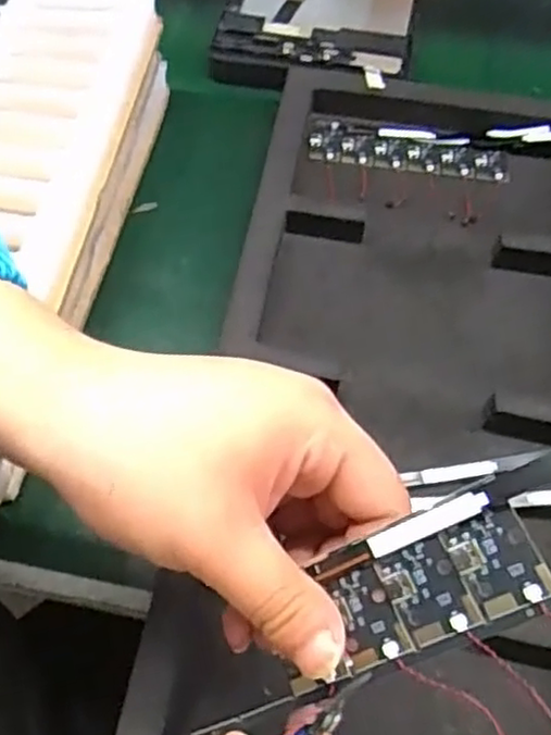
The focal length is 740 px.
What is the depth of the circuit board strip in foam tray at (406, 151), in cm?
51.3
